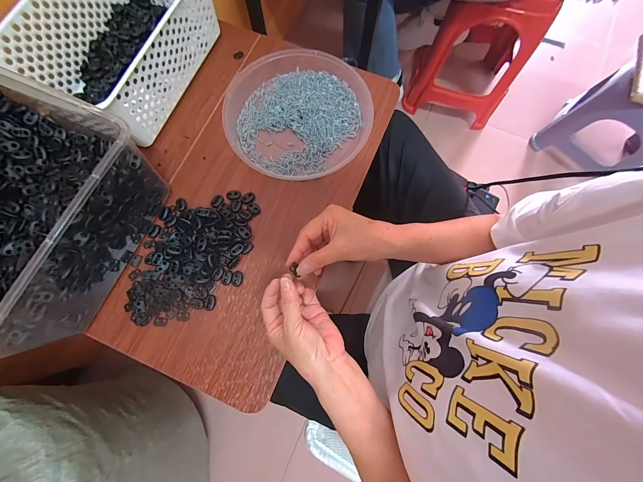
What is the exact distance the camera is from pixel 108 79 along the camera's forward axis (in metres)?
0.47

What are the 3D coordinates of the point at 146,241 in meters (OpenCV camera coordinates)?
(-0.269, 0.000, 0.417)

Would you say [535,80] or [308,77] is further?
[535,80]

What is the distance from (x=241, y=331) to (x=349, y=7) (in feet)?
2.75

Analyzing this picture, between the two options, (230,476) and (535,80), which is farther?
(535,80)

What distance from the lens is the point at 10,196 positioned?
0.36 metres

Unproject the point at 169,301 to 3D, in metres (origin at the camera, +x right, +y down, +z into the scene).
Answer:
(-0.221, 0.088, 0.394)

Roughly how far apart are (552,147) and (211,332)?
1295 millimetres

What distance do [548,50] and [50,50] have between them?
5.451 feet

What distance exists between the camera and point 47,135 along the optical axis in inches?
15.13

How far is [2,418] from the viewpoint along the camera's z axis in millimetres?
390

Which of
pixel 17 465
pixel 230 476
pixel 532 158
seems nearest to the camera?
pixel 17 465

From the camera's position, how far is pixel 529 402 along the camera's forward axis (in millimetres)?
179

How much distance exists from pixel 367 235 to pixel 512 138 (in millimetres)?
1105

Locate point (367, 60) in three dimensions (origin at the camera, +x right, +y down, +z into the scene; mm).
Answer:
(155, -602, 905)

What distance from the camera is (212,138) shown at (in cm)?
45.3

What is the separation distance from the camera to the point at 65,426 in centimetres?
42.8

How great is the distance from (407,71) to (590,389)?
1214mm

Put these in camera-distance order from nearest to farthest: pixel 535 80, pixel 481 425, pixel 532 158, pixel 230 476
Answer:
pixel 481 425 → pixel 230 476 → pixel 532 158 → pixel 535 80

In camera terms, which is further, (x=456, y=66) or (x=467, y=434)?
(x=456, y=66)

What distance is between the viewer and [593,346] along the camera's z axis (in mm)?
163

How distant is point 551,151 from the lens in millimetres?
1030
